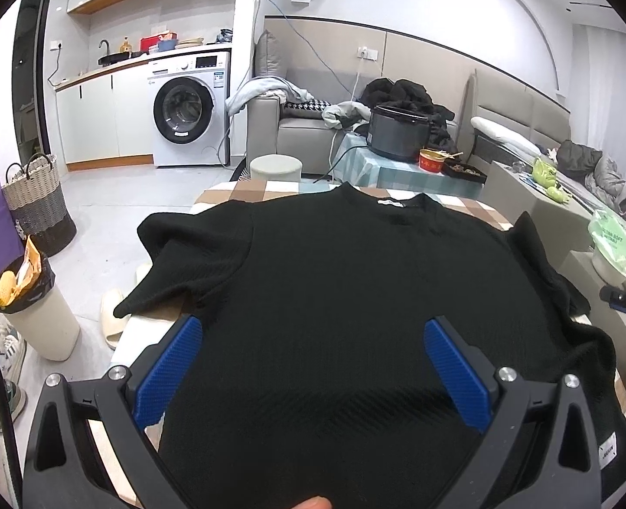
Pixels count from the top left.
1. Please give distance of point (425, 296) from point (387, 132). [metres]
About 1.099 m.
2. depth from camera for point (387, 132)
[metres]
About 1.220 m.
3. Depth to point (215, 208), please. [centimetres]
About 50.2 cm.
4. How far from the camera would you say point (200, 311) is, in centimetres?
About 30.3 cm.
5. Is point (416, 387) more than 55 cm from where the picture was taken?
Nope.
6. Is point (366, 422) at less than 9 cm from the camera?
Nope.
